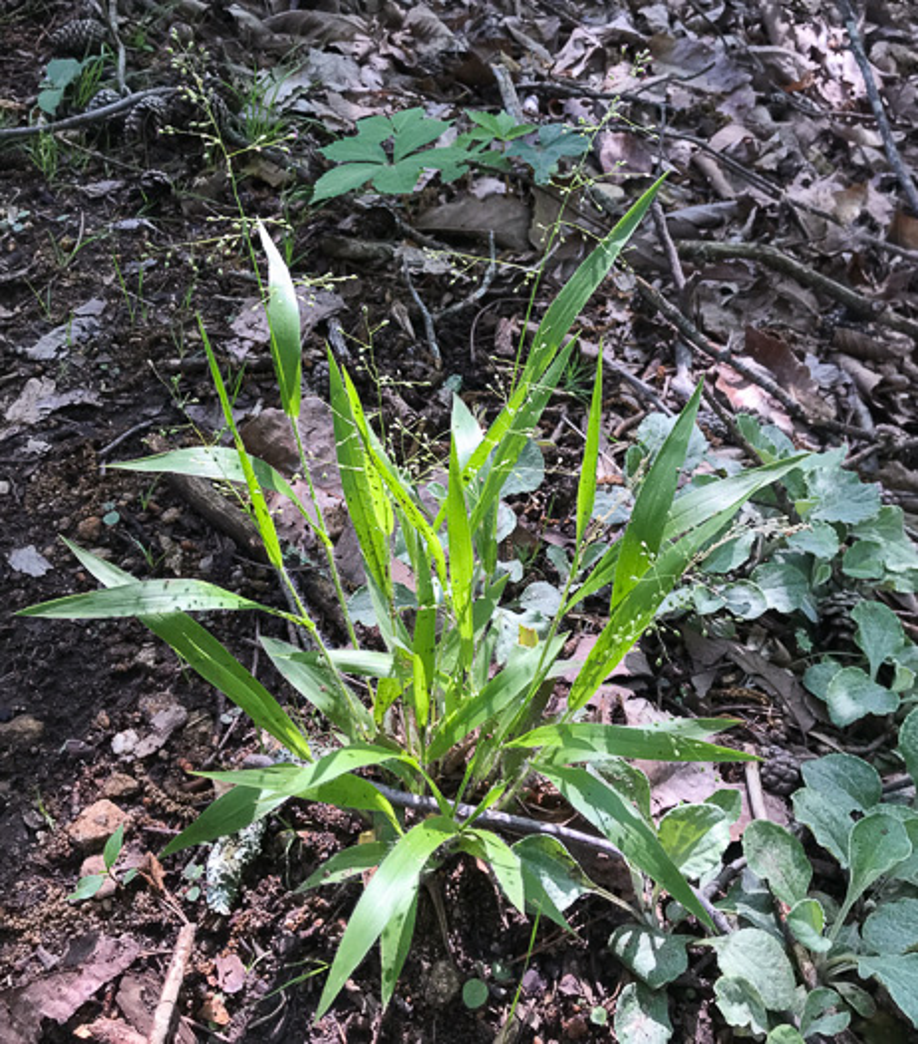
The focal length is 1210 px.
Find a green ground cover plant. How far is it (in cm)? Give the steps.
Position in the image: (448, 649)
Edge pixels: (263, 231), (394, 989)
Span in the image = √((394 − 263)² + (989 − 231)²) = 769 px
True span ≈ 33.3 cm
Depth = focal length × true span ÷ span in the image = 1210 × 33.3 ÷ 769 = 52.4 cm
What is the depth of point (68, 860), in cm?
58.1
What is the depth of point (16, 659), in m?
0.641
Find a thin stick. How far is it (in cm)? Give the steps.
Position in the image: (426, 319)
Edge pixels: (404, 261), (442, 368)
Span in the image = √((442 − 404)² + (368 − 261)²) = 114 px
True span ≈ 7.6 cm
Depth = focal length × true span ÷ span in the image = 1210 × 7.6 ÷ 114 = 80.7 cm
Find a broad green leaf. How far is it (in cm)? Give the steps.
Position in the image: (565, 319)
Edge pixels: (465, 472), (658, 179)
Span in the image = √((658 − 465)² + (472 − 179)²) = 351 px
True span ≈ 15.9 cm
Depth = focal length × true span ÷ span in the image = 1210 × 15.9 ÷ 351 = 54.8 cm
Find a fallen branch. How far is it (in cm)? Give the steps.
Position in the image: (531, 828)
Edge pixels: (376, 784), (730, 927)
Span in the image = √((730 − 376)² + (927 − 784)²) = 382 px
True span ≈ 17.5 cm
Depth = focal length × true span ÷ span in the image = 1210 × 17.5 ÷ 382 = 55.4 cm
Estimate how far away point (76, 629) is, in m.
0.659
